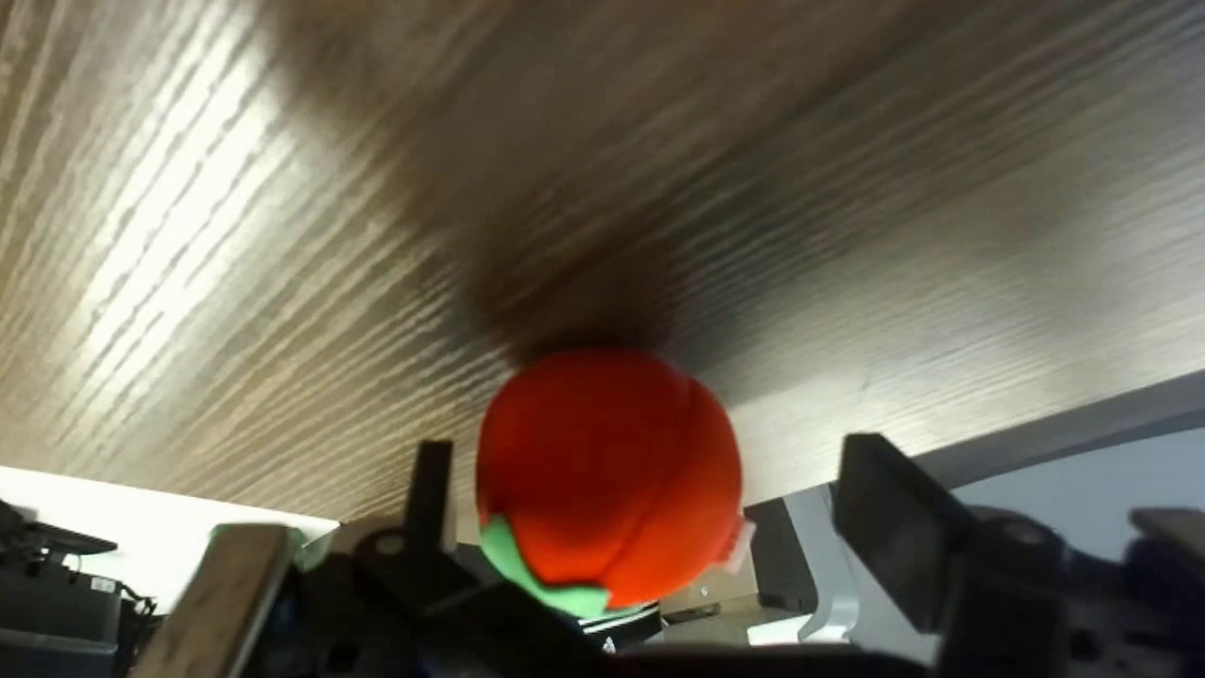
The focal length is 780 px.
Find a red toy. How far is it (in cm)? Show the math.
Position in the image: (608, 451)
Edge pixels: (594, 349), (622, 606)
Size in the image = √((622 - 594)² + (606 - 349)²) = 259 px
Real size ≈ 4.6 cm
Distance from the camera = focal length × real size / size in the image = 780 × 4.6 / 259 = 13.9 cm
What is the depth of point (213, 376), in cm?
15.8
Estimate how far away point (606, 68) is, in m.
0.092
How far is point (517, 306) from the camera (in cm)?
13.9
